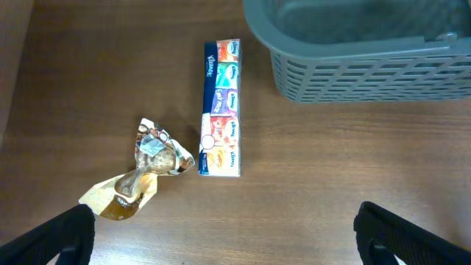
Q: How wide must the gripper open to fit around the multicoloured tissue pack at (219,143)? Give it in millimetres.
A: 67 millimetres
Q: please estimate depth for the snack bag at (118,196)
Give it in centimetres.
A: 44.7 centimetres
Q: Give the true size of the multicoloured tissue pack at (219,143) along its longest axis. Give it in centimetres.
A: 26.3 centimetres
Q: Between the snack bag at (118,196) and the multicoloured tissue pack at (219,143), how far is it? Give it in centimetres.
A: 21.5 centimetres
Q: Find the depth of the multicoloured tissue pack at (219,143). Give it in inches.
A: 17.2 inches
